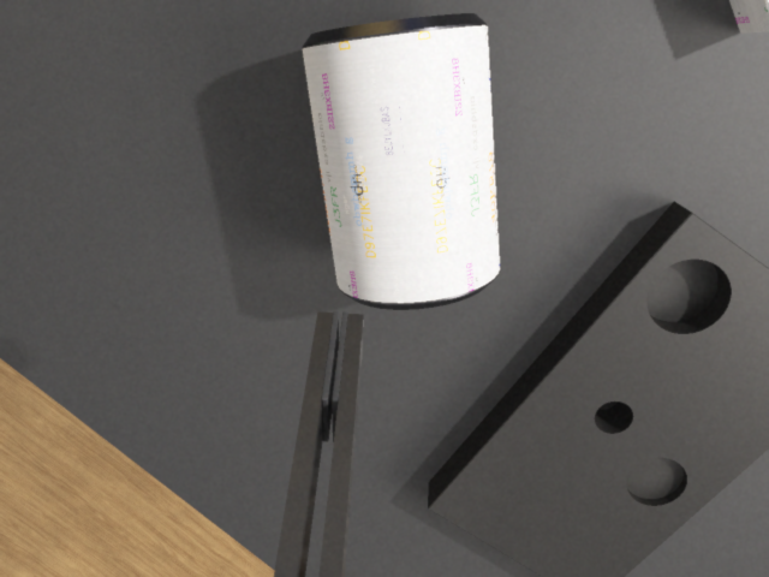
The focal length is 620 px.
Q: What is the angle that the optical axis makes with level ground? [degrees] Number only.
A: 69
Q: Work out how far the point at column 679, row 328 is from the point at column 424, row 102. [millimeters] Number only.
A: 177
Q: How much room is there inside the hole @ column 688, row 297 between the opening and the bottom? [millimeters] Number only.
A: 15
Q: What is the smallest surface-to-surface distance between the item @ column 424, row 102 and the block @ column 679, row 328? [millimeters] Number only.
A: 60
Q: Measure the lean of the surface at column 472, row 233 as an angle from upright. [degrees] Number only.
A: 47
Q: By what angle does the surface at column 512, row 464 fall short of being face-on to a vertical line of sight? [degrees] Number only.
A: 0
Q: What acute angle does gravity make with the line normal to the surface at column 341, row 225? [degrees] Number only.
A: 49
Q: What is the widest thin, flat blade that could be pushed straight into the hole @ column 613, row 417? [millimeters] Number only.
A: 20
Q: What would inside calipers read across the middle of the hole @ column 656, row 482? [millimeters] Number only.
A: 31
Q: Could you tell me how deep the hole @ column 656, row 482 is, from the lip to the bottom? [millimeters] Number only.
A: 6
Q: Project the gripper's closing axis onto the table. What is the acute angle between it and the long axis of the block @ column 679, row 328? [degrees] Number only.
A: 60
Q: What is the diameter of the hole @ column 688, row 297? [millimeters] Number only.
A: 38
